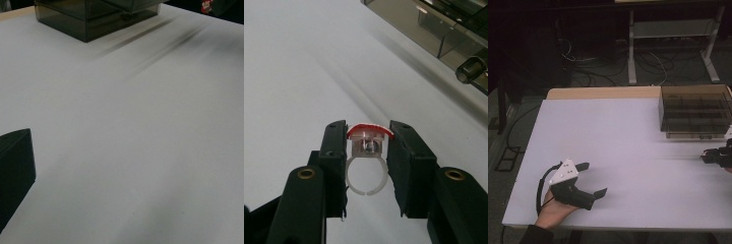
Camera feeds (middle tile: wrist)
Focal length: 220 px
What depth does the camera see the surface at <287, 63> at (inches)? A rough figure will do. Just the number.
9

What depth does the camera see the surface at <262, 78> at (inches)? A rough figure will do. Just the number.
9

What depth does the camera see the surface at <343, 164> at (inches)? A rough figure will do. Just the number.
3

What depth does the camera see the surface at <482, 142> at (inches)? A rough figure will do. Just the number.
7

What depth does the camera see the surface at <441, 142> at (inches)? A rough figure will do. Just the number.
7

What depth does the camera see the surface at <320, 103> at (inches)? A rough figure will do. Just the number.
8

